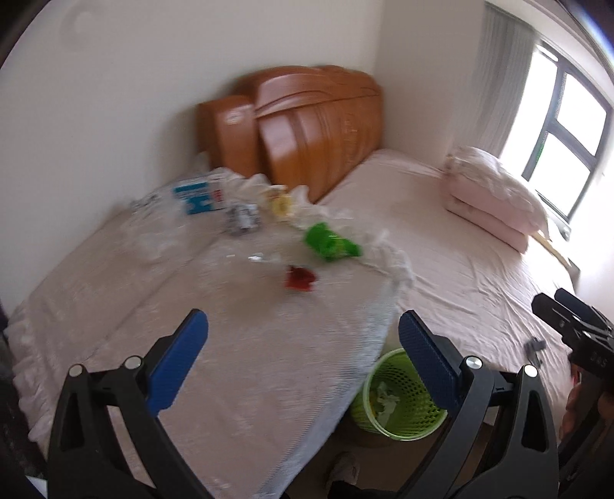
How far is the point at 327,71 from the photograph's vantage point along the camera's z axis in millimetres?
793

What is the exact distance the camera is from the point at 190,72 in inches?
16.69

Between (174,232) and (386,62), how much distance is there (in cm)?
181.2

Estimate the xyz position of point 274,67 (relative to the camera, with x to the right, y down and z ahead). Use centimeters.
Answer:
(-9.9, -64.0, 64.2)

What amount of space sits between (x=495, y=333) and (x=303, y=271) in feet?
2.711

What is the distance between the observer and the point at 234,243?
0.406 m

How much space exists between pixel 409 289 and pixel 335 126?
739 millimetres

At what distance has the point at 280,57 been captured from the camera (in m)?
0.635

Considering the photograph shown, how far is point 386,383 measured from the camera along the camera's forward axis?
27.39 inches

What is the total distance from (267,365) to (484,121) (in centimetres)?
232.3

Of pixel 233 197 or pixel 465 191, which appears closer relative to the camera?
pixel 233 197

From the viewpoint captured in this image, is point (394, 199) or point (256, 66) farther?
point (394, 199)

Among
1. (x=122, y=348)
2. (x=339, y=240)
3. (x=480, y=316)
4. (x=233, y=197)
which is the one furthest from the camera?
(x=480, y=316)

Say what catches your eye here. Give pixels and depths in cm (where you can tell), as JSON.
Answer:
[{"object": "lace cloth", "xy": [238, 346]}, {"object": "red wrapper", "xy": [299, 278], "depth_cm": 34.0}, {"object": "silvery scrap", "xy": [243, 220], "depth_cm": 38.8}, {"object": "blue-white box", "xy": [200, 195], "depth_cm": 43.2}, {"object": "green wrapper", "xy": [331, 243], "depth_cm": 37.3}, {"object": "green mesh bin", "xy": [395, 399]}]

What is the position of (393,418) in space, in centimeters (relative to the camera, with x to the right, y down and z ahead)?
(30.7, 57.1, 60.7)

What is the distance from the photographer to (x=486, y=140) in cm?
145.0

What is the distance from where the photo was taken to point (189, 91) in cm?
45.8

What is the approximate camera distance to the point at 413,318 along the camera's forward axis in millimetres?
96
